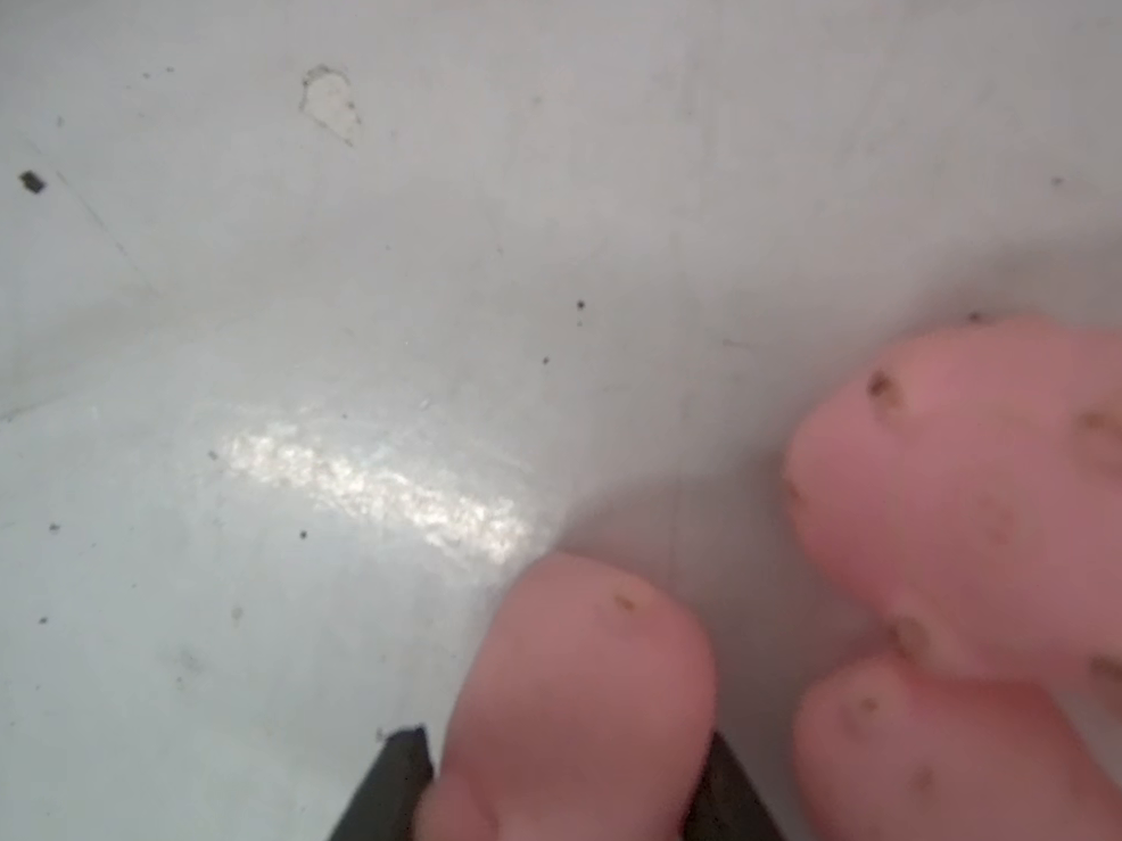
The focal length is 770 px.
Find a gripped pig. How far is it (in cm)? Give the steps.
Location: (584, 672)
Opposite edges: (440, 757), (689, 796)
Apparent span = √((689 − 440)² + (796 − 757)²) = 252 px
Physical span ≈ 2.7 cm
Depth = focal length × physical span ÷ apparent span = 770 × 2.7 ÷ 252 = 8.2 cm
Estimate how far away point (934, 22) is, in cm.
8.6
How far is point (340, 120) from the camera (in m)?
0.103
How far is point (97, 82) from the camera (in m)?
0.112
